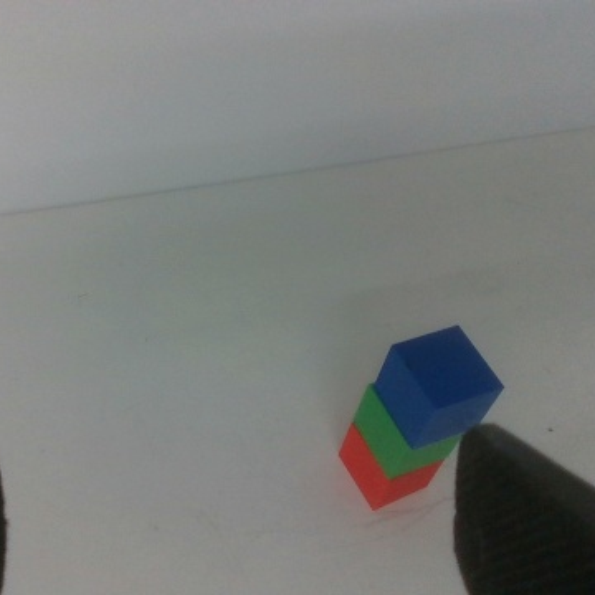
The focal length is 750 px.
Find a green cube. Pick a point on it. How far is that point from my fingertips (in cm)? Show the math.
Where the fingertips would meet: at (235, 493), depth: about 11.9 cm
Green cube: at (400, 460), depth: about 48.4 cm
Ahead = object depth - fingertip depth = 48.4 - 11.9 = 36.5 cm
Right of the fingertips: about 11.9 cm
Down from the fingertips: about 7.3 cm
Distance = sqrt(ahead^2 + right^2 + down^2) = sqrt(36.5^2 + 11.9^2 + 7.3^2) = 39.1 cm
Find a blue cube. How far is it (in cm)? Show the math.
Pixel: (437, 382)
Opposite edges: (390, 412), (480, 357)
Apparent size = sqrt((480 - 390)^2 + (412 - 357)^2) = 105 px
Actual size: about 6.4 cm
Depth = focal length * actual size / apparent size = 750 * 6.4 / 105 = 45.7 cm
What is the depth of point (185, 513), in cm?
54.4
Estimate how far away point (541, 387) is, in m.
0.635
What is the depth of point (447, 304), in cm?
69.1
